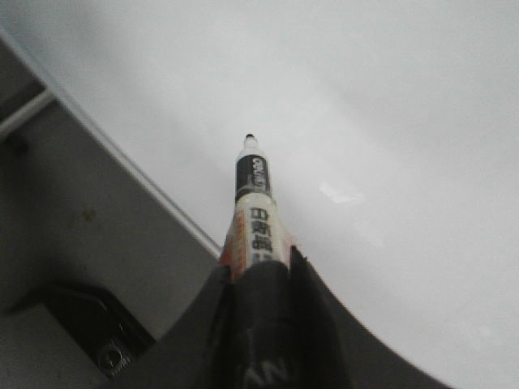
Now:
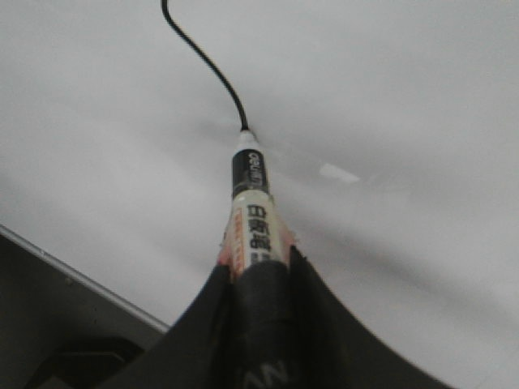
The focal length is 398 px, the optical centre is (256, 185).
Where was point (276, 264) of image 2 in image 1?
on the gripper
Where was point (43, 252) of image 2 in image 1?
[126, 156]
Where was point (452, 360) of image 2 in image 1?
[462, 280]
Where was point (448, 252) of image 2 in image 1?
[489, 184]
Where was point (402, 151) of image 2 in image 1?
[482, 102]
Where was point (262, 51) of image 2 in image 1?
[408, 14]
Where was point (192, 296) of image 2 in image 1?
hidden
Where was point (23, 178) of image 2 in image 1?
[149, 84]
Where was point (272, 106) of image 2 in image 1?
[399, 55]
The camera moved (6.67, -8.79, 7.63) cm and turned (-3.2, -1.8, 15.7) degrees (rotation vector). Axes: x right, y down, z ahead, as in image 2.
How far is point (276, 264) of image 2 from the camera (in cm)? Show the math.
Match in image 1: it moves with the camera, so can't triangulate
Depth by eye ≈ 10.6 cm
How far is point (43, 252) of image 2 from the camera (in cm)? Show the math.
Match in image 1: (126, 156)
Lens distortion: small
Corrected for the turn = (126, 156) rotated by (3.2, 1.8, -15.7) degrees = (133, 169)
Shift in x = 133 - 43 = 90 px
Pixels from centre = 133 - 256 = -123 px
Depth = (focal length × move right - pixels from centre × move ahead) / shift = (398 × 6.67 - (-123) × 7.63) / 90 = (2654.66 - (-938.49)) / 90 = 3593.15 / 90 = 39.9 cm
